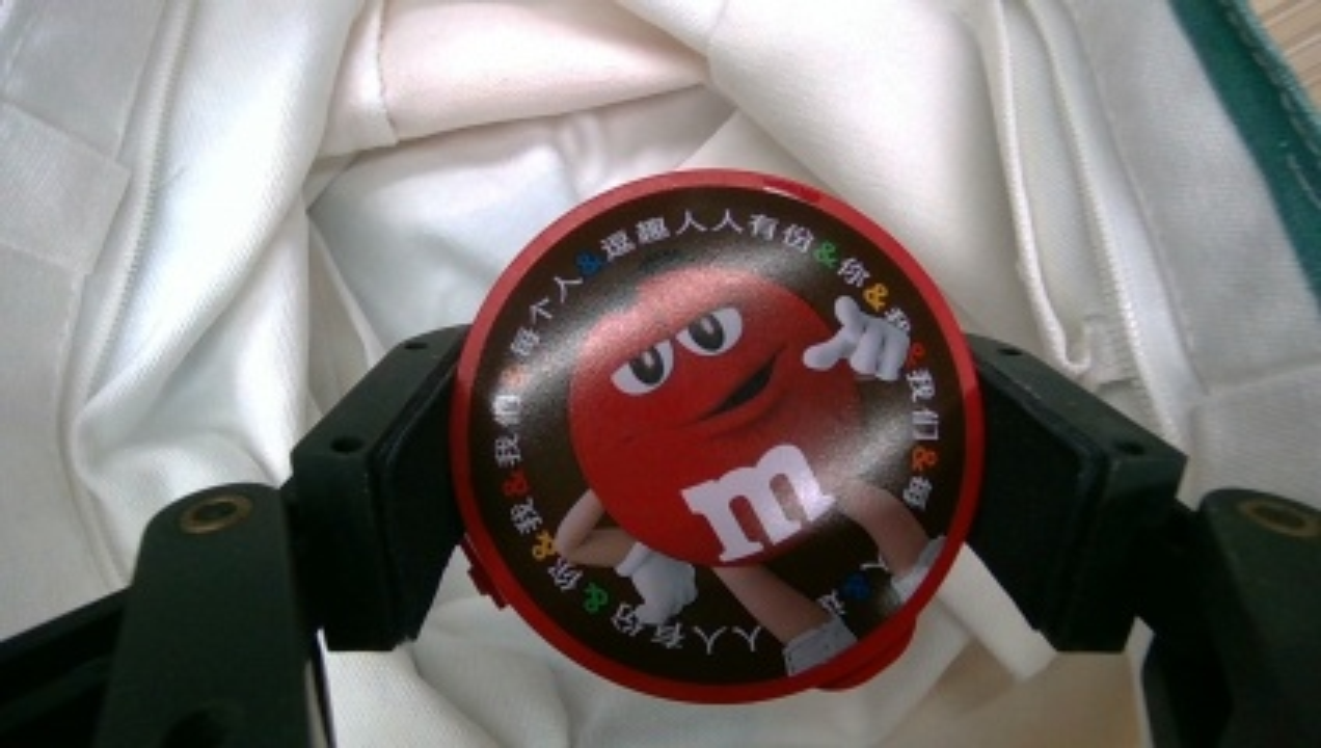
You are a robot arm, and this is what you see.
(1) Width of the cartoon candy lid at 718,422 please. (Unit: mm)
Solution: around 63 mm
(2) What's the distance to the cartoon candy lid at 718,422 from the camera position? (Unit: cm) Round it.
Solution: around 8 cm
